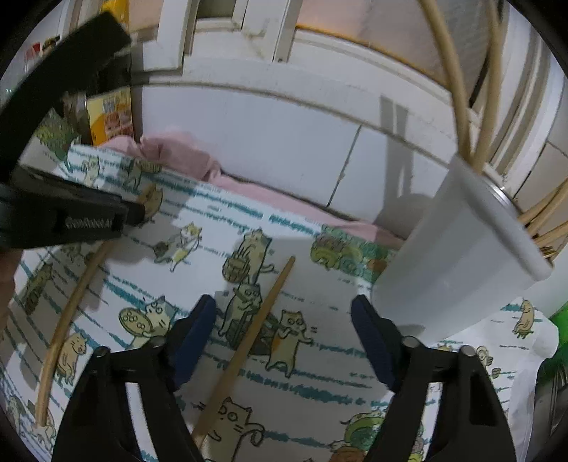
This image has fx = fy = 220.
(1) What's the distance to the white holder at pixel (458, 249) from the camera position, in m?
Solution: 0.075m
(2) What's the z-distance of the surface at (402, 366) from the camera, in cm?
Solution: 6.2cm
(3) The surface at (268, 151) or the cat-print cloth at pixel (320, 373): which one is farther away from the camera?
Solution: The surface at (268, 151)
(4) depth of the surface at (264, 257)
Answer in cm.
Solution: 15.9cm
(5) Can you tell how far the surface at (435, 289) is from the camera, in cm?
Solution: 9.2cm
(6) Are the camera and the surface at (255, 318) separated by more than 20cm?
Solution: No
